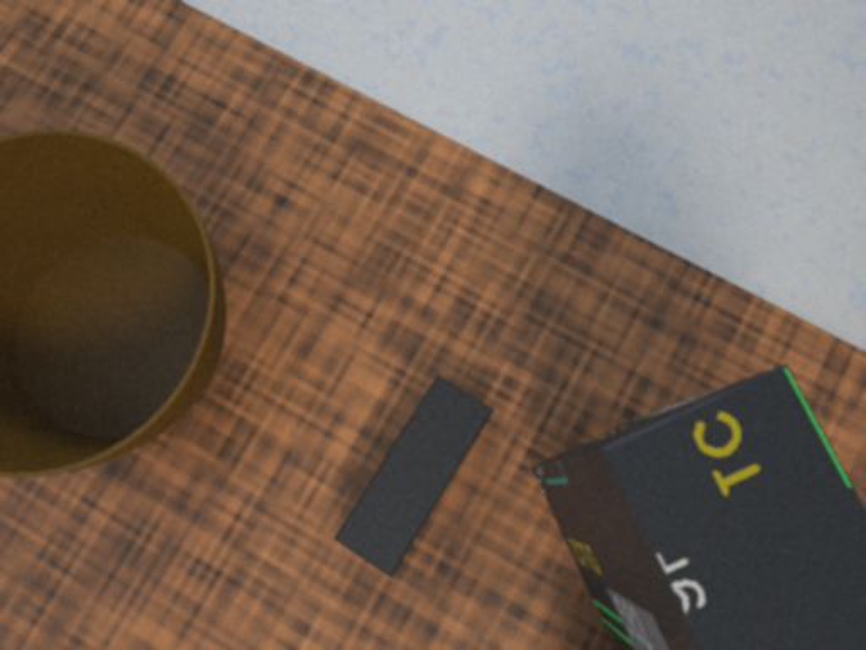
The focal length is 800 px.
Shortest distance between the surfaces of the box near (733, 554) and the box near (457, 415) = 2.3 cm
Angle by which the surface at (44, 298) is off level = 0 deg
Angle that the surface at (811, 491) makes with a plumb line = 90 deg
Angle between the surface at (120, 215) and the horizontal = 73 deg
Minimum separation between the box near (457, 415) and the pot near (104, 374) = 6.7 cm
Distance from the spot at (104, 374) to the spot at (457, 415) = 14.0 cm
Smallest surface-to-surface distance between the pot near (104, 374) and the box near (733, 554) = 11.3 cm
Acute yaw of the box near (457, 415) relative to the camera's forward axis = 37 deg
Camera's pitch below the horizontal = 78 deg
